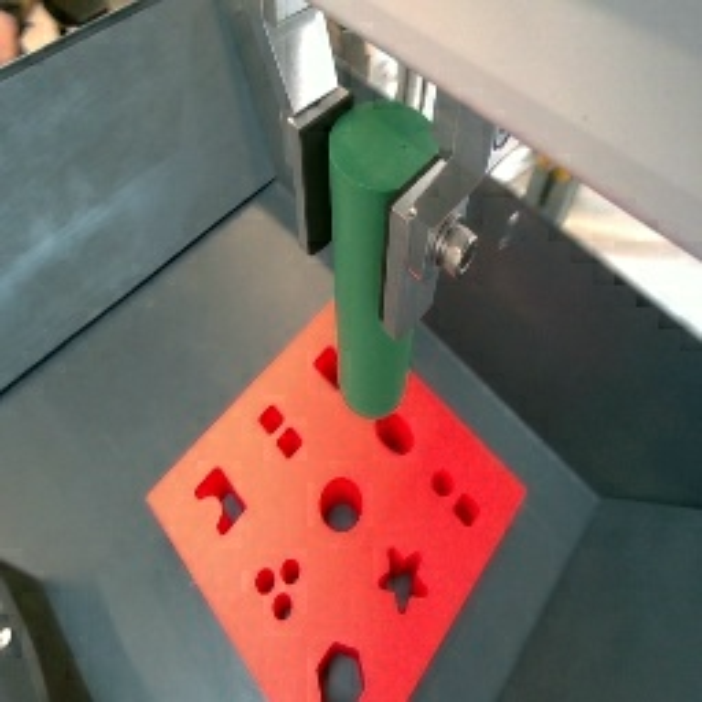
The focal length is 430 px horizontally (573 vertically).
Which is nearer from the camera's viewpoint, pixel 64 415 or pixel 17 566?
pixel 17 566

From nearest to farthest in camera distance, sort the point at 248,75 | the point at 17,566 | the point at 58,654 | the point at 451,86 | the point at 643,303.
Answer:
the point at 451,86, the point at 643,303, the point at 58,654, the point at 17,566, the point at 248,75

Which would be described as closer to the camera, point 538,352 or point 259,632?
point 259,632

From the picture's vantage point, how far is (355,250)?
138mm

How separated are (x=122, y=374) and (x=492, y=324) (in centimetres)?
39.3

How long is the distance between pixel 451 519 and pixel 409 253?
273mm

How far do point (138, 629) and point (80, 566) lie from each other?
0.239 ft

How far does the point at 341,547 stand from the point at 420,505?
2.79 inches

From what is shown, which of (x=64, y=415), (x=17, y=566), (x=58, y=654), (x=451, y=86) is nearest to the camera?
(x=451, y=86)

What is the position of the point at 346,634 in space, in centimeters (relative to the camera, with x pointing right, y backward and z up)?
(0.3, -31.4, -15.8)

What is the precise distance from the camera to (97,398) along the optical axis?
45.2 cm

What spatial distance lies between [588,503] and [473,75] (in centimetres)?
42.3

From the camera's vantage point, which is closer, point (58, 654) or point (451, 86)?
point (451, 86)

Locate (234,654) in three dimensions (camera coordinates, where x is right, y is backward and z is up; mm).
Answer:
(-90, -353, -189)

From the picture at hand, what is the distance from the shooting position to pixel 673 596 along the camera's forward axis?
1.026ft

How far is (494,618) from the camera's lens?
1.196ft

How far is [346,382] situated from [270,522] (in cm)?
19.3

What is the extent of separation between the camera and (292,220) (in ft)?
1.846

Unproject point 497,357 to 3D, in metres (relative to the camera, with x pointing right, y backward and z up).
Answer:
(0.157, -0.432, -0.005)

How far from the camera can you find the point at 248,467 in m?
0.369

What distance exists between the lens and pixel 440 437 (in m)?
0.382

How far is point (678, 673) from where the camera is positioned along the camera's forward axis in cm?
28.1

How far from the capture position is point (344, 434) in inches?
15.06
